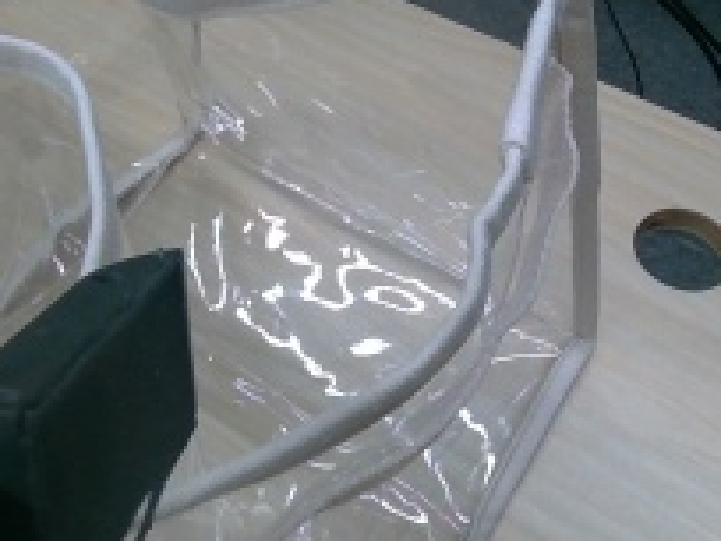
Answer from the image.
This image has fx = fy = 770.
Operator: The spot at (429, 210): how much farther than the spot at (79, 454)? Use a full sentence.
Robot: Measured from the camera, the spot at (429, 210) sits behind the spot at (79, 454) by 0.321 meters.
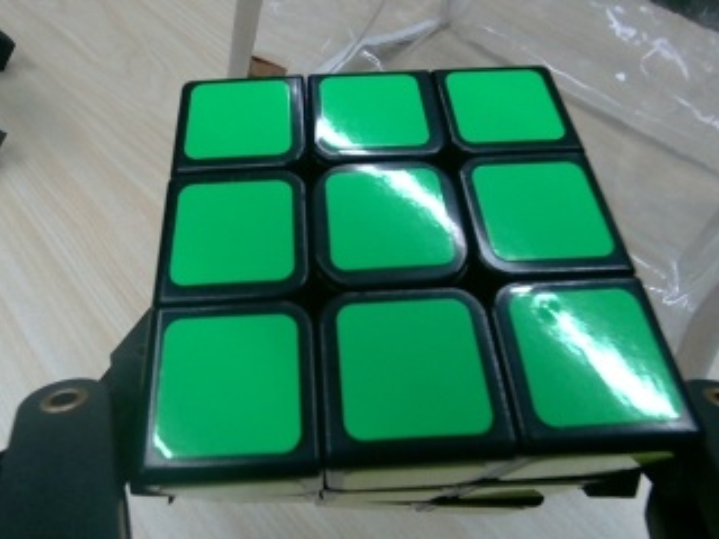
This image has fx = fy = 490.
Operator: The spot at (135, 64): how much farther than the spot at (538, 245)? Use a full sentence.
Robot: Measured from the camera, the spot at (135, 64) sits behind the spot at (538, 245) by 0.242 meters.
